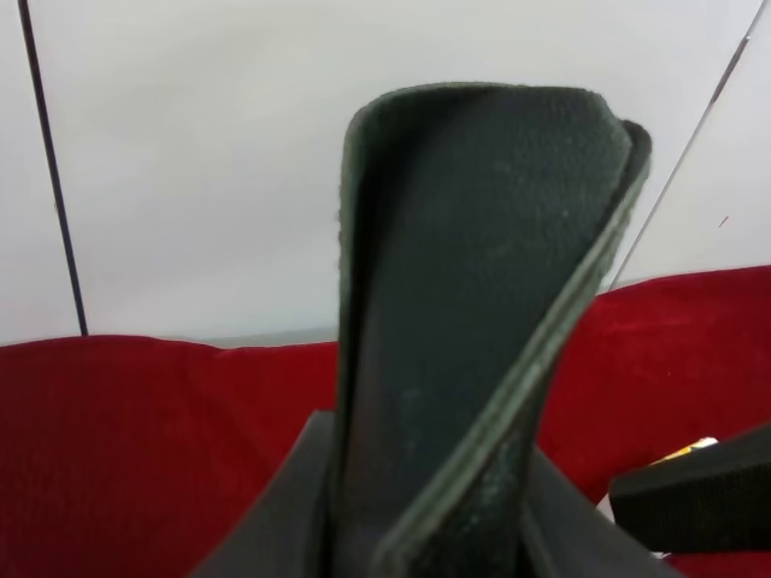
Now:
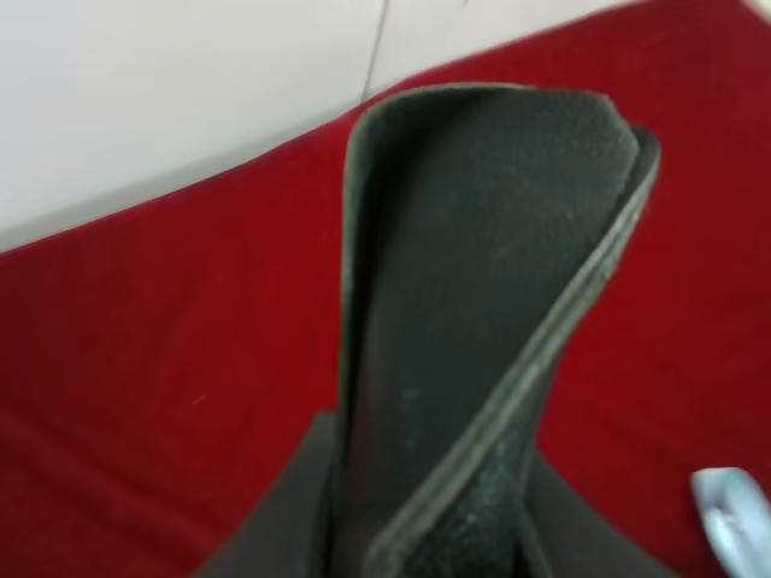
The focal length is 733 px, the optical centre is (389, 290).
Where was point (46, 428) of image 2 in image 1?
hidden
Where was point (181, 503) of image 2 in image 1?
out of view
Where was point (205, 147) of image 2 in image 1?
hidden
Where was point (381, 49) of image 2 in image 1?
[629, 248]
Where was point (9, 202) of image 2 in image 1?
[323, 308]
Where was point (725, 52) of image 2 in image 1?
out of view
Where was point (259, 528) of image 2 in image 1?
on the gripper
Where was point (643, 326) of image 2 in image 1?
out of view
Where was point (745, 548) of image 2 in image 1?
out of view
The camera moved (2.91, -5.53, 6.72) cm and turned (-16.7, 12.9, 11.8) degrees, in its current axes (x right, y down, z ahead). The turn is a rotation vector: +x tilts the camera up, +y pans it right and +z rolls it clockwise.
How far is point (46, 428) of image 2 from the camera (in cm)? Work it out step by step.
Same point in image 1: hidden, so can't triangulate
Estimated depth ~ 33.3 cm
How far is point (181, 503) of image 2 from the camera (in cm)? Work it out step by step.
Same point in image 1: out of view, so can't triangulate
Estimated depth ~ 33.1 cm
